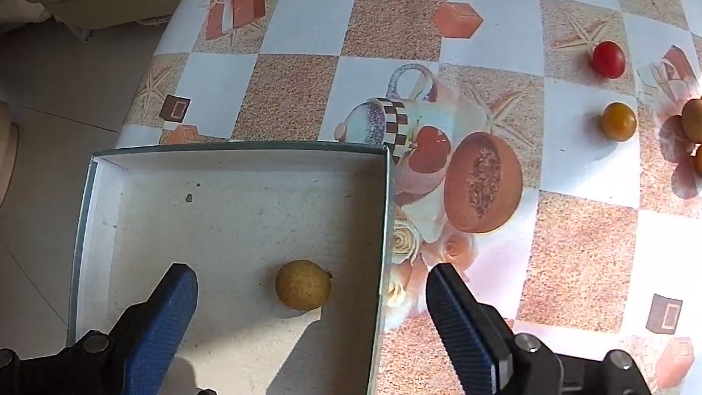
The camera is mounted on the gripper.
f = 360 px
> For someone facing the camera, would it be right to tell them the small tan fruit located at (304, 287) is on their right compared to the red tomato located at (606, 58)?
yes
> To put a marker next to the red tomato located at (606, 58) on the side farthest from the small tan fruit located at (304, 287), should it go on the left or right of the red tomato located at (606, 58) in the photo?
right
